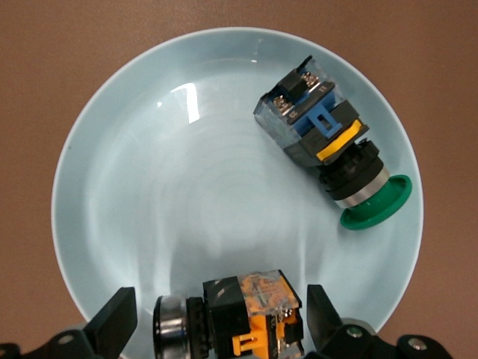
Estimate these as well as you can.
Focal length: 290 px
Query: If a line-scan sensor read this frame column by column starting from the right edge, which would it capture first, the green cap near (378, 206) or the orange switch?
A. the orange switch B. the green cap
Result: B
Query: Is the part of the pale blue plate near (150, 172) lost if only the left half of the frame is kept?
A. yes B. no
Result: B
Query: Are both of these false from the camera's view: 'the green cap near (378, 206) is left of the gripper' and 'the gripper is right of the green cap near (378, 206)'?
A. no B. yes
Result: B
Query: Cutting the print down the middle and keeping only the right piece, would you still have most of the pale blue plate near (150, 172)?
A. no B. yes
Result: A
